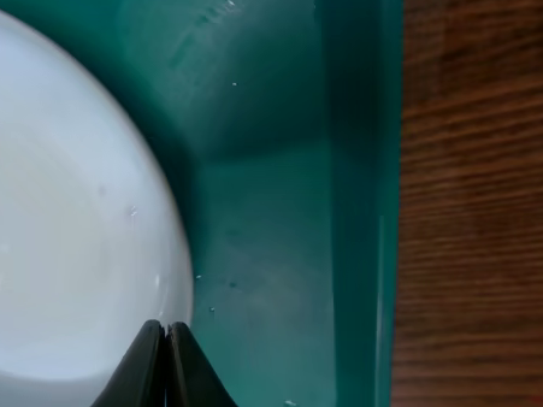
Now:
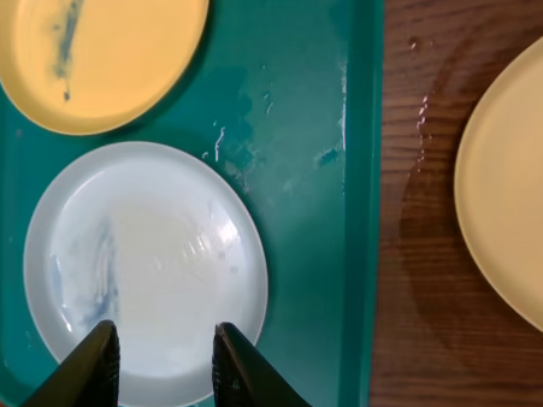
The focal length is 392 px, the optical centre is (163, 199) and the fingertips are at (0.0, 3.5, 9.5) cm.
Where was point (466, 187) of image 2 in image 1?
out of view
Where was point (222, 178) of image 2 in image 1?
[64, 51]
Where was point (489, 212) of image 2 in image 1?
out of view
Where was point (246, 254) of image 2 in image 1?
[146, 182]
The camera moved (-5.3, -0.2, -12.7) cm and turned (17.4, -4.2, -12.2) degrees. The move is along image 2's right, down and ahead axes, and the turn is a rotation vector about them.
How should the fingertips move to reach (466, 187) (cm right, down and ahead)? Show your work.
In image 1: out of view, so can't triangulate
Depth ≈ 20.9 cm
Right of the camera ≈ 16.4 cm
Down from the camera ≈ -0.7 cm
From the fingertips = (right, down, depth) - fingertips = (16.4, -0.7, 20.9) - (0.0, 3.5, 9.5) = (16.4, -4.2, 11.4) cm
Between the fingers? no
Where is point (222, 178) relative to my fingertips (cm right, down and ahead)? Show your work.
In image 1: (64, 51)
Lens distortion: small
With the camera's turn undone = (64, 51) rotated by (-17.4, 4.2, 12.2) degrees = (118, 164)
Parallax in x = 118 - 222 = -104 px
Pixels from centre = 118 - 163 = -45 px
Depth = (focal length · move right - pixels from centre · move ahead) / parallax = (392 · (-5.3) - (-45) · (-12.7)) / (-104) = (-2077.6 - 571.5) / (-104) = -2649.1 / (-104) = 25.5 cm
Right of the camera = (x - centre x) · depth / focal length = (222 - 163) · 25.5 / 392 = 3.8 cm
Down from the camera = (y - centre y) · depth / focal length = (178 - 199) · 25.5 / 392 = -1.4 cm
From the fingertips = (right, down, depth) - fingertips = (3.8, -1.4, 25.5) - (0.0, 3.5, 9.5) = (3.8, -4.9, 16.0) cm
Between the fingers? no
